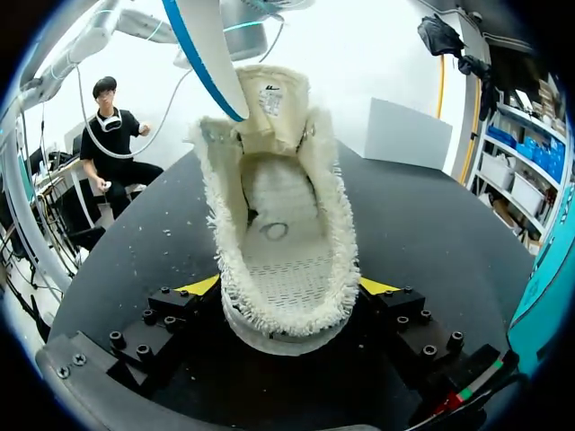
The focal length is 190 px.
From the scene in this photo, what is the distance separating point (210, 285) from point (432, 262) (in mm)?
183

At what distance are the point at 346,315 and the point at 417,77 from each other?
2088mm

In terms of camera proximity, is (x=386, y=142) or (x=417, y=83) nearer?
(x=386, y=142)

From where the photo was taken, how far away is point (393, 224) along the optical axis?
0.608 feet

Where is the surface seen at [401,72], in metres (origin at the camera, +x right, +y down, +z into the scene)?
(1.015, -1.275, 1.124)

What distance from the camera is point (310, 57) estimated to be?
3.594 feet

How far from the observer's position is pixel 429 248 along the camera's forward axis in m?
0.15

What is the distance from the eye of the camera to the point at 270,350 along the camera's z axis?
0.234ft

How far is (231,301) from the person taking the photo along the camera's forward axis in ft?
0.23

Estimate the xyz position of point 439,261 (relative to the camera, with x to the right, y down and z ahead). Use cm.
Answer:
(14.5, 4.6, 13.6)

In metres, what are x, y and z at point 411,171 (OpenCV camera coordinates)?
(0.273, -0.096, 0.353)

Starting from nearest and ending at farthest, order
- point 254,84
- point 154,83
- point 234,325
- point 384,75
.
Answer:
point 234,325, point 254,84, point 154,83, point 384,75

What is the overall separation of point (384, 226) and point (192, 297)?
183 mm

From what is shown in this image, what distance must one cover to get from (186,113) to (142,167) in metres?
0.54

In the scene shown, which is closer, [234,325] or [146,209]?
[234,325]

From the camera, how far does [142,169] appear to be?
3.438ft

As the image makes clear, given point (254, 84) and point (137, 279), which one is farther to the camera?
point (254, 84)

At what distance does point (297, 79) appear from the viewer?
127mm

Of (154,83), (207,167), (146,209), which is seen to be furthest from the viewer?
(154,83)

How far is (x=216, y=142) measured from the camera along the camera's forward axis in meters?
0.12

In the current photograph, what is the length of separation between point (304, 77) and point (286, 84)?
0.02 metres

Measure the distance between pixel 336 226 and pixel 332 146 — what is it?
0.169 ft

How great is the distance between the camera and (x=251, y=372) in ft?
0.23
